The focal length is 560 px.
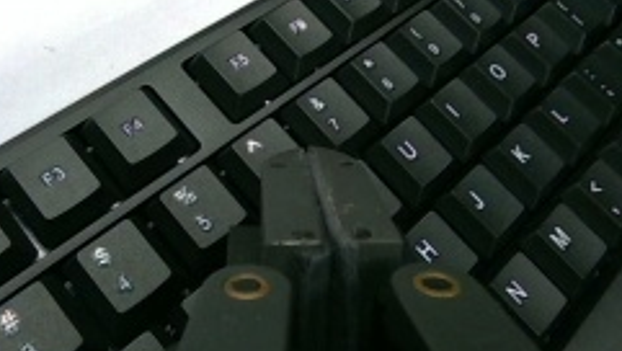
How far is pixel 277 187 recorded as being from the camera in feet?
0.292

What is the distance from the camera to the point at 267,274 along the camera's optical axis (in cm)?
7.2

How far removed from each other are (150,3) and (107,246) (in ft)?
0.267

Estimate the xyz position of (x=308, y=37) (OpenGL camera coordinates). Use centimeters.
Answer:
(-0.1, 3.2, -13.1)

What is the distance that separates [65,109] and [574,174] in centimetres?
12.1

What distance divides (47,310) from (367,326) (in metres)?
0.055

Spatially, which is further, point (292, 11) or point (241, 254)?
point (292, 11)

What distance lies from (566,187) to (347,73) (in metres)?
0.060

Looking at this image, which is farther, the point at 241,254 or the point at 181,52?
the point at 181,52

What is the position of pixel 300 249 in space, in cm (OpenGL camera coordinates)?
(-0.2, -1.0, -7.6)

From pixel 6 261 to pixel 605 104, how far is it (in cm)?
14.6

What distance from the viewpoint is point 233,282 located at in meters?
0.071

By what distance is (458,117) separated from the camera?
13.5cm

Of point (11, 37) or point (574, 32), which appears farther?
point (574, 32)

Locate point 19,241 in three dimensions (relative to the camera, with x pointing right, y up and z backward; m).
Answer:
(-0.053, -0.012, -0.097)

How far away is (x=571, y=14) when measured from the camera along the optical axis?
0.538 ft

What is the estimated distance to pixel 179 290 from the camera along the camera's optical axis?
10.4 centimetres

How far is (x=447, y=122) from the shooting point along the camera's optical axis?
0.134 m

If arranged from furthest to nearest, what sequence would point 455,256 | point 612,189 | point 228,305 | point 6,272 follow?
point 612,189, point 455,256, point 6,272, point 228,305

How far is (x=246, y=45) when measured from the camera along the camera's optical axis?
12.6cm

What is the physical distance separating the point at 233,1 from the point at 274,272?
11.0 cm

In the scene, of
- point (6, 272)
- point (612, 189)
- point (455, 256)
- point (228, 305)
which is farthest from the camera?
point (612, 189)

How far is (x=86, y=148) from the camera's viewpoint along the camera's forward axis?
0.359 feet
